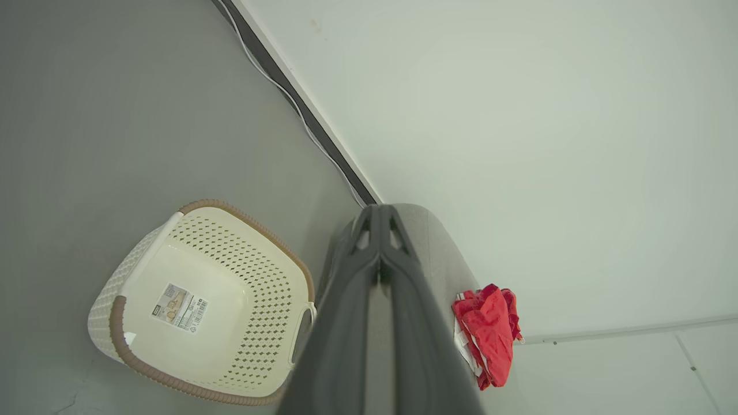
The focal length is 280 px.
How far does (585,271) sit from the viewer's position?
3.751ft

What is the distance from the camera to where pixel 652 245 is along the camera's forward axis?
3.177 feet

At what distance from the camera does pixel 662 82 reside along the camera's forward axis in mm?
624

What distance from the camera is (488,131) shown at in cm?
81.5

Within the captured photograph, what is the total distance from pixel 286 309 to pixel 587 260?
45.97 inches

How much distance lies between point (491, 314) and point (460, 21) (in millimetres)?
653

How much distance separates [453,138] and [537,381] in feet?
4.549

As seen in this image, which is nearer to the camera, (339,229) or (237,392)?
(237,392)

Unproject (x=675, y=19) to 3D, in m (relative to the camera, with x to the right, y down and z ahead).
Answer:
(0.638, -0.374, 0.539)

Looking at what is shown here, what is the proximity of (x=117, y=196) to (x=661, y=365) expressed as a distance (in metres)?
2.087

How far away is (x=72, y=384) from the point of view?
319 mm

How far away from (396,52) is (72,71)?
0.636 m

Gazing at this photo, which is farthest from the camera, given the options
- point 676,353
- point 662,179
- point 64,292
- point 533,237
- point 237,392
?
point 676,353

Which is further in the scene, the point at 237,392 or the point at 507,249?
the point at 507,249

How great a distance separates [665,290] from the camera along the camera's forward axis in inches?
44.28

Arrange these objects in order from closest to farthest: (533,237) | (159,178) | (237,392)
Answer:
1. (237,392)
2. (159,178)
3. (533,237)

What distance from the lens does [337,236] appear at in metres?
0.901

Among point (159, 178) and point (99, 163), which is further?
point (159, 178)

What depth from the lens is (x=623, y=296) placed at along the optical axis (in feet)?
3.976

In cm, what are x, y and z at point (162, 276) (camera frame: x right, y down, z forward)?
(-33.4, 12.6, 44.3)

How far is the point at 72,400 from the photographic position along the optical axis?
0.314m

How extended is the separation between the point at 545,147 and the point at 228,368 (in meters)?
0.939

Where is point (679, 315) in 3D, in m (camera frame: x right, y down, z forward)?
(1.446, 0.549, 1.226)
